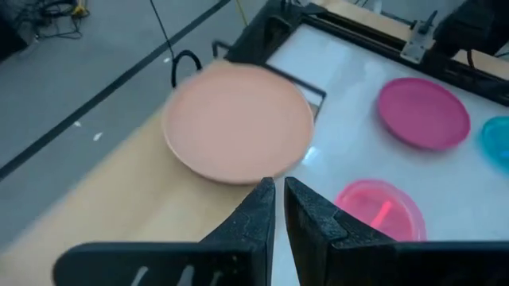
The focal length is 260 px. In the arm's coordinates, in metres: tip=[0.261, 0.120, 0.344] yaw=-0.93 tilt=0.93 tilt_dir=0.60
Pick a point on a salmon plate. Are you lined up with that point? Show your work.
Salmon plate: pixel (238, 123)
Spot straight below the gripper: (251, 282)
Error right in the image: about -0.026 m
Error up in the image: about 0.191 m
Image right, in the arm's axes = (cos(yaw), sin(yaw)) = (cos(-0.93), sin(-0.93)) = (0.598, -0.802)
Image up, in the arm's axes = (-sin(yaw), cos(yaw)) = (0.802, 0.598)
Move = error right * image right + error up * image up = -0.026 * (0.598, -0.802) + 0.191 * (0.802, 0.598) = (0.138, 0.135) m
Target = tip + move = (0.261, 0.120) + (0.138, 0.135) = (0.399, 0.255) m
Distance to move = sqrt(0.138^2 + 0.135^2) = 0.193 m
Lined up (within 0.02 m)? 0.193 >= 0.02, so no
